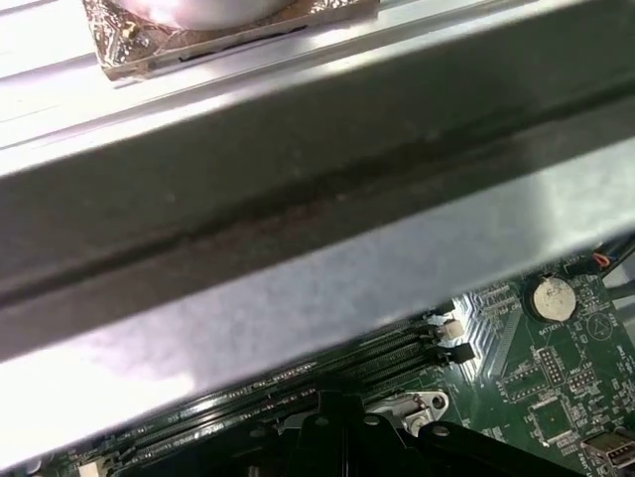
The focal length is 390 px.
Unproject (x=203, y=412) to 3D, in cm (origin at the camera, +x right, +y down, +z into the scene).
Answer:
(-4.7, 7.1, 16.5)

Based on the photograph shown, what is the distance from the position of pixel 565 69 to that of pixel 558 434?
19.4 centimetres

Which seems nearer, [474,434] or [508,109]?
[508,109]

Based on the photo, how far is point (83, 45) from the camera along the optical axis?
0.216 meters

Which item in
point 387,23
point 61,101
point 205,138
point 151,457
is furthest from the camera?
point 387,23

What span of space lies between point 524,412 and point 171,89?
23.9 centimetres

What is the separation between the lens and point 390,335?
174 mm

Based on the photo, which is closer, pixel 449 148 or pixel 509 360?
pixel 449 148

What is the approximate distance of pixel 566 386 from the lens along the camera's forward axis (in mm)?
177

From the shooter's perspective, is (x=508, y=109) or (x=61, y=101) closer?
(x=508, y=109)

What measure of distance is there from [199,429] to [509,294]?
0.494 feet

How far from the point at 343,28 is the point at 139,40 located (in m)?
0.114

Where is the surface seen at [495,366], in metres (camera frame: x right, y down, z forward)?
(0.081, 0.055, 0.176)

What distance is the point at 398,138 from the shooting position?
0.095ft

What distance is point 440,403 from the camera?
6.78 inches

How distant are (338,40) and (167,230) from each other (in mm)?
233

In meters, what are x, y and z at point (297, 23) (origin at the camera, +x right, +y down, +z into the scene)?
(-0.011, -0.125, 0.221)

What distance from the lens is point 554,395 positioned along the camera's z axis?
0.577 ft

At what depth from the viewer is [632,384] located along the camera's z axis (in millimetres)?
179

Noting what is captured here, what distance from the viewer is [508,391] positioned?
17.5 cm

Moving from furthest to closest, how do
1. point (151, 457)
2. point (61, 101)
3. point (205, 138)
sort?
point (61, 101), point (151, 457), point (205, 138)

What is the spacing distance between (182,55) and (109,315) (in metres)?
0.226

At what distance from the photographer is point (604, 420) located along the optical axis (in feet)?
0.574
